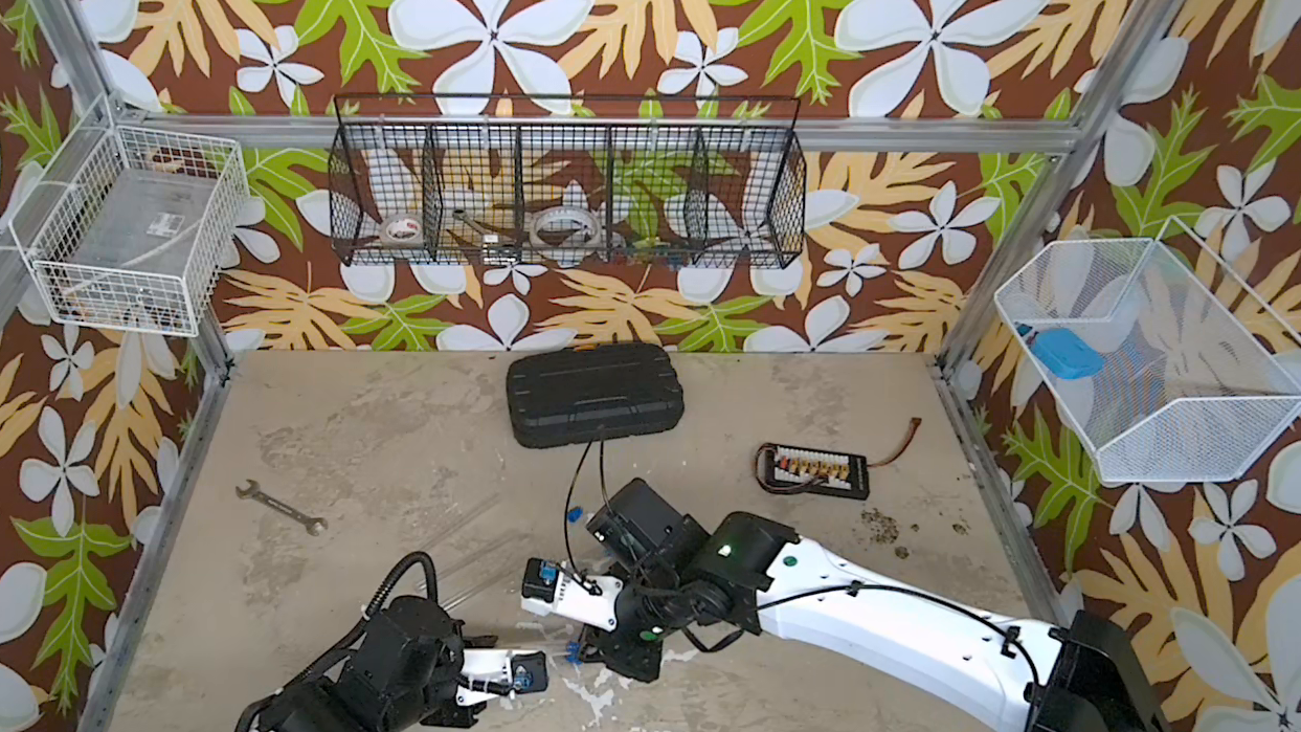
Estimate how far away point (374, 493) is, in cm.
107.0
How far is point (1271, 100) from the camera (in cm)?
71.7
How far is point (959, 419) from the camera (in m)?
1.203
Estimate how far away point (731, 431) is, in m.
1.145
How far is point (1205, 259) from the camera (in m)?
0.781
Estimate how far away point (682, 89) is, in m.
0.927
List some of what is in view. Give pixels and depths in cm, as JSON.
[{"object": "white wire basket", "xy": [131, 223], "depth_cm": 87.0}, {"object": "black wire basket", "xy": [471, 181], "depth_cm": 101.8}, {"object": "blue object in basket", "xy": [1068, 355], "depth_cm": 87.2}, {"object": "black plastic case", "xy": [581, 393], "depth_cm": 110.2}, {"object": "white mesh basket", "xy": [1171, 374], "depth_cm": 82.6}, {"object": "battery charging board with wires", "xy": [782, 466], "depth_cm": 107.9}]
